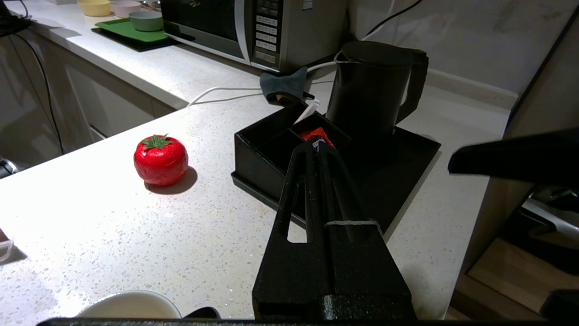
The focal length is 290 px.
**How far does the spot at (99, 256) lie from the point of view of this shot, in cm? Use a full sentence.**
The spot at (99, 256) is at a depth of 34.7 cm.

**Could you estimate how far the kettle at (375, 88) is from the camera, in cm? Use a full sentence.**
In this image, the depth of the kettle at (375, 88) is roughly 44.9 cm.

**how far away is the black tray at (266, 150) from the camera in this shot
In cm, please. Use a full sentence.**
From the lens, the black tray at (266, 150) is about 42.6 cm away.

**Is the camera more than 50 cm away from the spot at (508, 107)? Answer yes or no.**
yes

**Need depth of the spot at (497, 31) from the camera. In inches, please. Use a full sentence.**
The spot at (497, 31) appears at a camera distance of 29.0 in.

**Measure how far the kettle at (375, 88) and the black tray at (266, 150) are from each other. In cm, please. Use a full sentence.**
The vector from the kettle at (375, 88) to the black tray at (266, 150) has a length of 19.2 cm.

